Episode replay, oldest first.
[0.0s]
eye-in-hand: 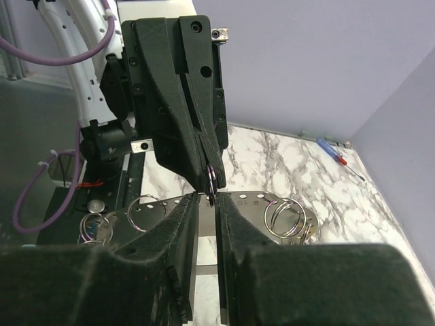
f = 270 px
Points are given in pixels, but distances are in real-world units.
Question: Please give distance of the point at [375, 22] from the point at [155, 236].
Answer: approx 80.6cm

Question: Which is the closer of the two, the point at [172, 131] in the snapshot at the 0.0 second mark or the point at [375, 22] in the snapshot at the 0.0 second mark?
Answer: I'd say the point at [172, 131] in the snapshot at the 0.0 second mark.

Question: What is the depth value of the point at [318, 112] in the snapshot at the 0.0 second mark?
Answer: 87.2cm or so.

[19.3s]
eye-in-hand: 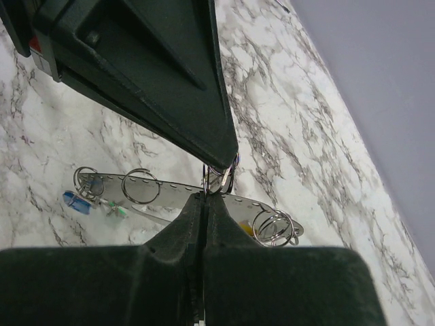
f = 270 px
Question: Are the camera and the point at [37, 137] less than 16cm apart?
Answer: nope

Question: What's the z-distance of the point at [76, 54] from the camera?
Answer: 7.8cm from the camera.

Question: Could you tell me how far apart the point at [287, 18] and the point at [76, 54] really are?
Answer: The distance is about 68.7cm.

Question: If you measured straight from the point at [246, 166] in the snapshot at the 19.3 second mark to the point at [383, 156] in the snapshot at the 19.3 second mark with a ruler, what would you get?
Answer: My estimate is 37.8cm.

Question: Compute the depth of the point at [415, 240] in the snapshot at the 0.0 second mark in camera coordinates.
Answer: Looks like 71.1cm.

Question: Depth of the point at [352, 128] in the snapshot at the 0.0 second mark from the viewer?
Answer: Looks like 94.2cm.

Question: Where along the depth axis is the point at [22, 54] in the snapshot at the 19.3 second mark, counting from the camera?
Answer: It's 10.5cm away.

